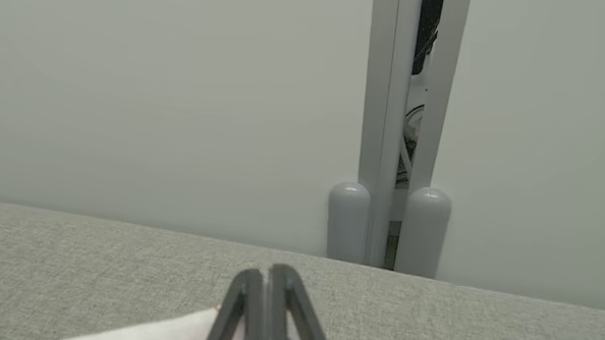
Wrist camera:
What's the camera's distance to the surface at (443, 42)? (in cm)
41.2 cm
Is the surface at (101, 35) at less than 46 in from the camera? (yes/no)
yes
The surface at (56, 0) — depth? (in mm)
465 mm
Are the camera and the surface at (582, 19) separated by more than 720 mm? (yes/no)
no
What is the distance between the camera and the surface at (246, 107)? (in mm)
476 mm
